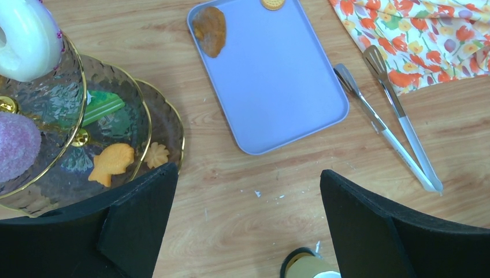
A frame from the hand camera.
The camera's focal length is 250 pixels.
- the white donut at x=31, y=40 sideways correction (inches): left 6
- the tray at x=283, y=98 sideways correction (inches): right 2
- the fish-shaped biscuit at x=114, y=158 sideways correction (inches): left 6
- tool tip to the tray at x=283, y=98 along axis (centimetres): 28
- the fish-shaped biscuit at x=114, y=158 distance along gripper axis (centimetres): 9
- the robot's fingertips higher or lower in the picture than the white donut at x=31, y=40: lower
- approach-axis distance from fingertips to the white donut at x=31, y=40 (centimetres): 8
